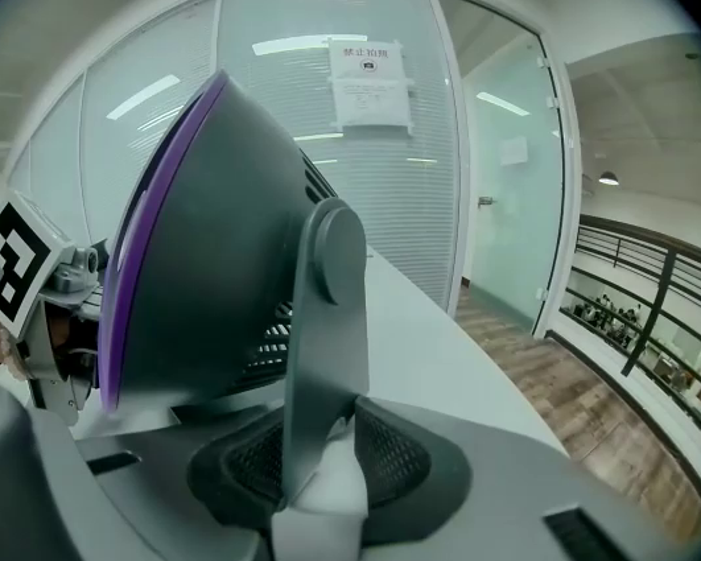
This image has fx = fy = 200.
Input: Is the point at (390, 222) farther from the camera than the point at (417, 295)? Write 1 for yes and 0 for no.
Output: 1
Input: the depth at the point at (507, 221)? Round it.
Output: about 151 centimetres
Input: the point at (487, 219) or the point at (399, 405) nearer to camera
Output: the point at (399, 405)
